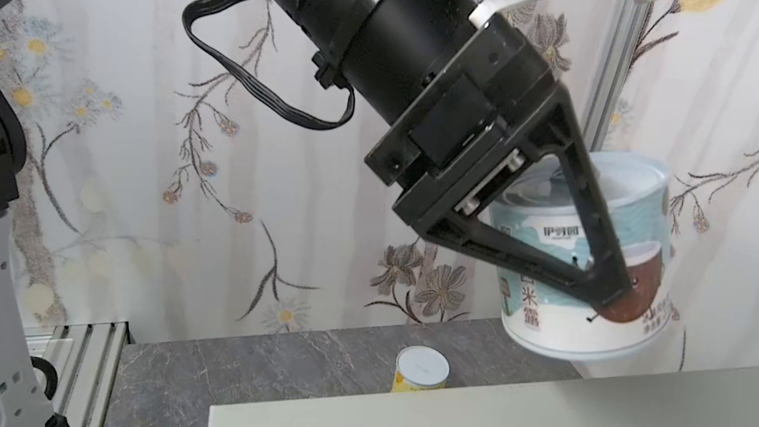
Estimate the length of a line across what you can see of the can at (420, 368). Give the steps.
Actual size: about 7.4 cm
Endpoints: (396, 369), (448, 367)
Size in pixels = sqrt((448 - 396)^2 + (369 - 367)^2) = 52 px
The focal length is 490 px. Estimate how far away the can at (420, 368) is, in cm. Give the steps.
Depth = focal length * actual size / size in pixels = 490 * 7.4 / 52 = 69.7 cm
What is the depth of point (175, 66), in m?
0.607
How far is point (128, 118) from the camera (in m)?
0.619
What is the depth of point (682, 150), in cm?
69.3
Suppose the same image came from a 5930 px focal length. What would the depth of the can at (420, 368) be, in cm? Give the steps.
Depth = focal length * actual size / size in pixels = 5930 * 7.4 / 52 = 843.9 cm
